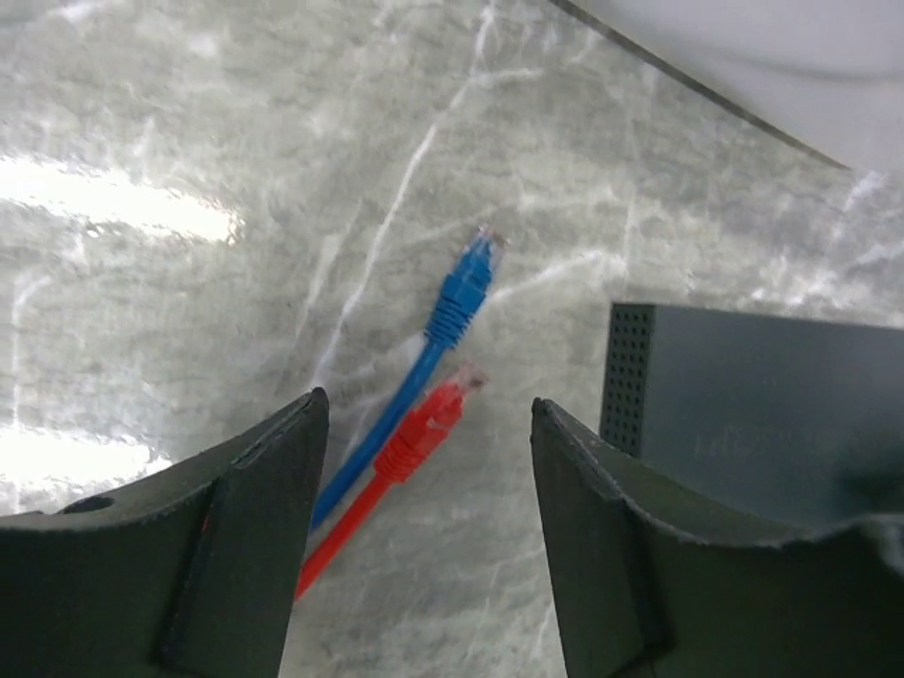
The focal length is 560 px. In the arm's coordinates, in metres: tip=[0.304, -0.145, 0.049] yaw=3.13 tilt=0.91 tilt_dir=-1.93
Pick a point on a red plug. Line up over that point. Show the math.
Red plug: at (428, 424)
Where the gripper would land: (389, 392)
Offset right in the picture ≈ 0.005 m
Offset up in the picture ≈ -0.007 m
Picture right, in the arm's axes = (cos(yaw), sin(yaw)) = (cos(3.13), sin(3.13)) = (-1.000, 0.012)
Picture up, in the arm's axes = (-sin(yaw), cos(yaw)) = (-0.012, -1.000)
Move = offset right · picture right + offset up · picture up = 0.005 · (-1.000, 0.012) + (-0.007) · (-0.012, -1.000) = (-0.005, 0.007) m
New position = tip + move = (0.304, -0.145) + (-0.005, 0.007) = (0.299, -0.138) m
Distance to move = √((-0.005)² + 0.007²) = 0.009 m
Lined up before the move (within 0.02 m)? 0.009 < 0.02, so yes
